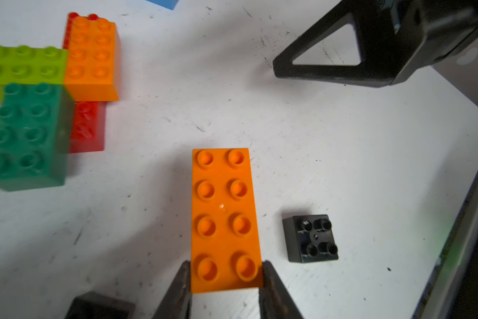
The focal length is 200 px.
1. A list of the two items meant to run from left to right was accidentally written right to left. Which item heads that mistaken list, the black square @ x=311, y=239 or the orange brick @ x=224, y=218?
the black square
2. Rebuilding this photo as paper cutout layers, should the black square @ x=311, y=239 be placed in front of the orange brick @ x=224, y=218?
no
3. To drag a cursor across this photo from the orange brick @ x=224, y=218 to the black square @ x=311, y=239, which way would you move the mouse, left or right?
right
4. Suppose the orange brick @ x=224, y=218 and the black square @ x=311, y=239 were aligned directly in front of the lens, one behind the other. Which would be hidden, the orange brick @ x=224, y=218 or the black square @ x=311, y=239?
the black square
